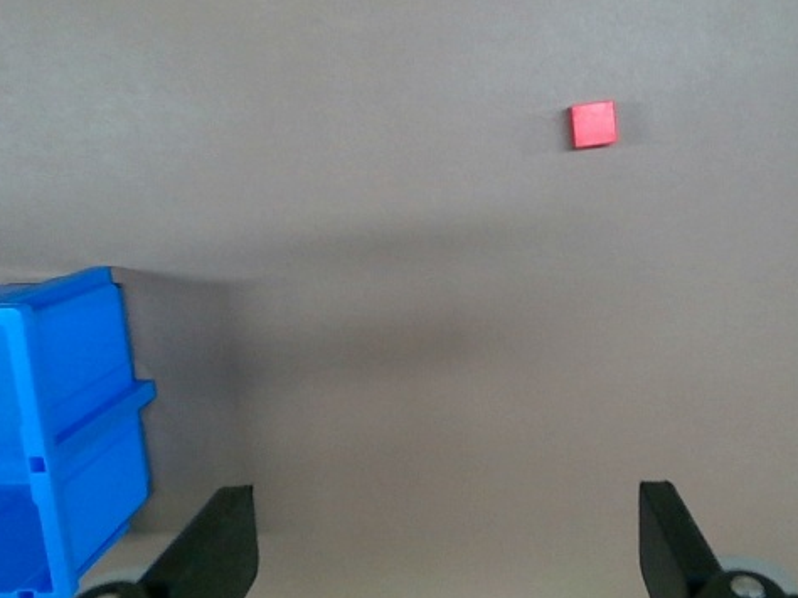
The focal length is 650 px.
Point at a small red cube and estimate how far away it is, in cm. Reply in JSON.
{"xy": [591, 120], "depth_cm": 53.7}
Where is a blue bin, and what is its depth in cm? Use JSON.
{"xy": [47, 465], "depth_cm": 48.8}
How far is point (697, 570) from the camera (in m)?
0.114
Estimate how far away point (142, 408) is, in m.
0.640
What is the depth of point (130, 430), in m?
0.617
